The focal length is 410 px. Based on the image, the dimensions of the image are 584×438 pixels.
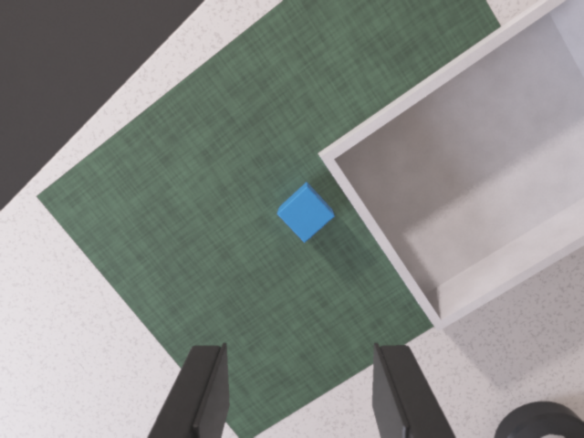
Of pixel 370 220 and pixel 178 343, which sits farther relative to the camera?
pixel 178 343

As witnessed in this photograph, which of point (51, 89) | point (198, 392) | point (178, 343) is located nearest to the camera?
point (198, 392)

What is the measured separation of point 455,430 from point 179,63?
43.6cm

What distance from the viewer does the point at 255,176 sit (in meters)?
0.361

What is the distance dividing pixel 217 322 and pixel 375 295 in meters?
0.153

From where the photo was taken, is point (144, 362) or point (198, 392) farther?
point (144, 362)

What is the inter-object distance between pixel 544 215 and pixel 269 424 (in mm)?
328

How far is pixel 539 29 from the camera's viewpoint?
1.076 feet

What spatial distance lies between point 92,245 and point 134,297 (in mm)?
62

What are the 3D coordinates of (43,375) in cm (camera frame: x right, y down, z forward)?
(-25.0, 15.7, 40.8)

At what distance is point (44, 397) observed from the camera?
1.355 ft

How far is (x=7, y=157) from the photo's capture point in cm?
107.6

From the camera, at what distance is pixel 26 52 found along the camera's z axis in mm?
1020

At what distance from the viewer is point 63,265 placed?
383 millimetres

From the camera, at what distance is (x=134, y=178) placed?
36.4cm

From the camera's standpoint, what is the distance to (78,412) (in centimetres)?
41.6

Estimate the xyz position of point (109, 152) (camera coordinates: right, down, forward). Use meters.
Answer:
(-0.161, -0.059, 0.360)
